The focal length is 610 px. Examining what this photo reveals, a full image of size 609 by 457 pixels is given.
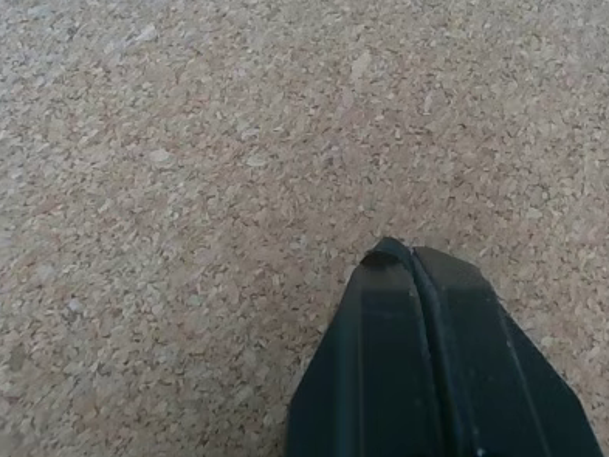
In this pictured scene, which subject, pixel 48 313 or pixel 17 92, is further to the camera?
pixel 17 92

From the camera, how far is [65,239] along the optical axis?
11.2cm

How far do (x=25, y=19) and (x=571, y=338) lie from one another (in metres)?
0.135

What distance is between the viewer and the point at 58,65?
0.135 meters

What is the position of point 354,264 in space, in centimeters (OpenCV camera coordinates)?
(0.9, 0.6, 10.6)

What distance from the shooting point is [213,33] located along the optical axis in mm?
138

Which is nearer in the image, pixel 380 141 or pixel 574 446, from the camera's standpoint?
pixel 574 446

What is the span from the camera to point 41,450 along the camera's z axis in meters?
0.094

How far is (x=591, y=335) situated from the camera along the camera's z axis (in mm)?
96

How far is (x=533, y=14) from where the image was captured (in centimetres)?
13.5

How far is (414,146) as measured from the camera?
0.387 ft

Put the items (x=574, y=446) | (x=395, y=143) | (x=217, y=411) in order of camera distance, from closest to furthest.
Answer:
(x=574, y=446) → (x=217, y=411) → (x=395, y=143)

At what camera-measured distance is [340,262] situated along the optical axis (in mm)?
106

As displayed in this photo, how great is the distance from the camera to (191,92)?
0.129 metres

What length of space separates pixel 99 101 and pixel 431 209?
7.2cm

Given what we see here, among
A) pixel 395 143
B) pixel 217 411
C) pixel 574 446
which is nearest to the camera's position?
pixel 574 446

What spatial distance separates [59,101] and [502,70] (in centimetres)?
9.4

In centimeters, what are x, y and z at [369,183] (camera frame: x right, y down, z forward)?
(1.2, -0.8, 11.4)

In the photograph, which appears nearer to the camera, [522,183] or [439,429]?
[439,429]

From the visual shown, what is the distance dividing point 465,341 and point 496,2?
0.099 m

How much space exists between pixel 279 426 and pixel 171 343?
0.074 ft

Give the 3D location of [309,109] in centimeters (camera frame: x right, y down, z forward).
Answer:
(0.1, -2.4, 12.4)
